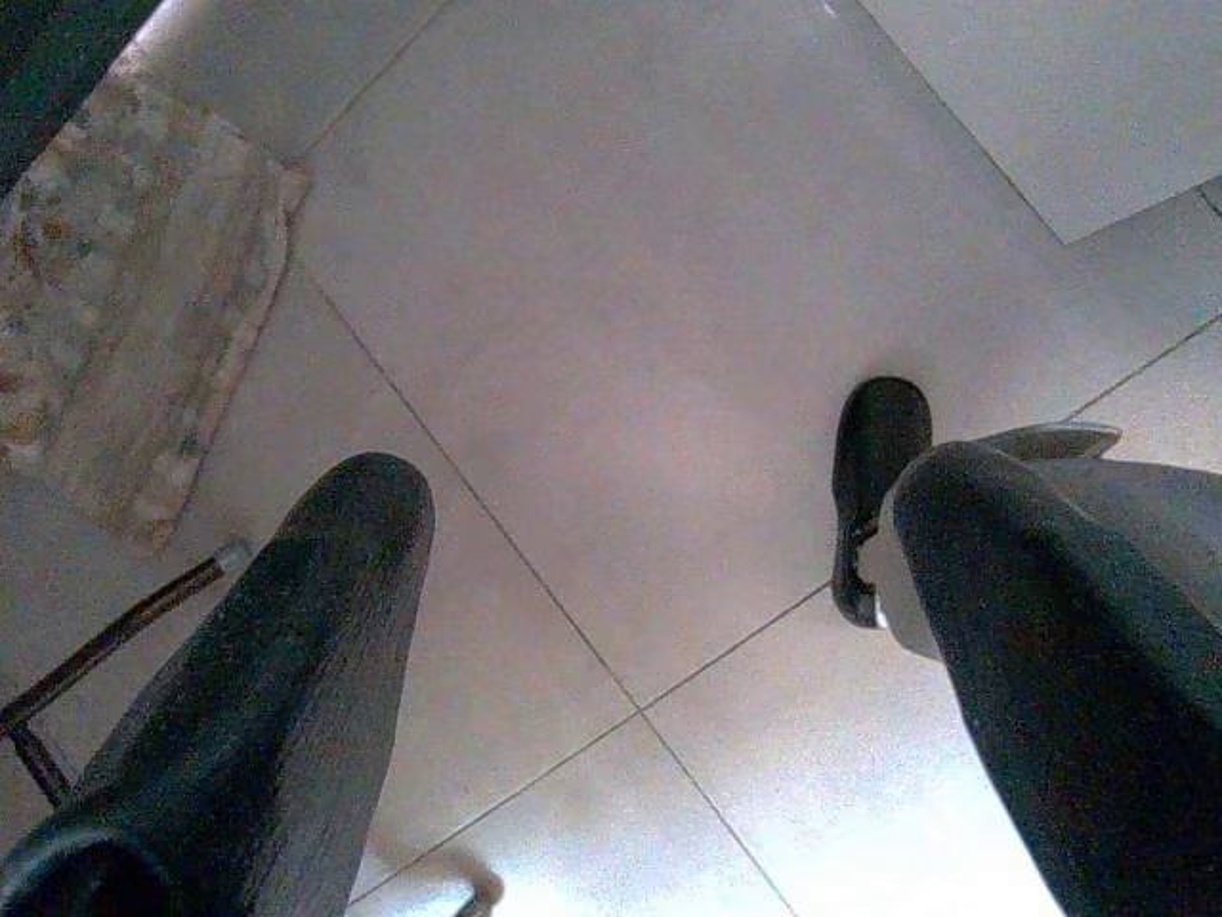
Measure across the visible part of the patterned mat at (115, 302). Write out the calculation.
Actual span ~ 34.3 cm
Endpoints: (43, 476), (196, 108)
Span in pixels = sqrt((196 - 43)**2 + (476 - 108)**2) = 399 px
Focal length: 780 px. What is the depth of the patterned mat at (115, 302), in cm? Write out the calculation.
Distance from the camera = focal length * actual span / span in pixels = 780 * 34.3 / 399 = 67.1 cm
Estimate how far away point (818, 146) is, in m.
0.57
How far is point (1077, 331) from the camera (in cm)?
55.3
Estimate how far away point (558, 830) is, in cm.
66.0
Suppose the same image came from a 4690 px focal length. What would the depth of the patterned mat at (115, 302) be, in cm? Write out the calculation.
Distance from the camera = focal length * actual span / span in pixels = 4690 * 34.3 / 399 = 403.2 cm
